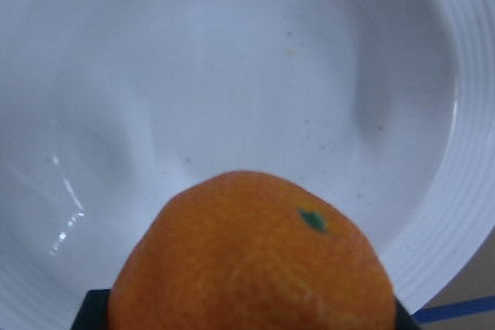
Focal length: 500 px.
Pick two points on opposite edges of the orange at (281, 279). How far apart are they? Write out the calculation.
Real size: about 7.6 cm
Edges: (117, 279), (388, 279)
Size in the image = 388 - 117 = 271 px
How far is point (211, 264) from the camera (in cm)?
12.5
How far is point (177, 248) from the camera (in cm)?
13.2
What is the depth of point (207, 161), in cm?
20.4
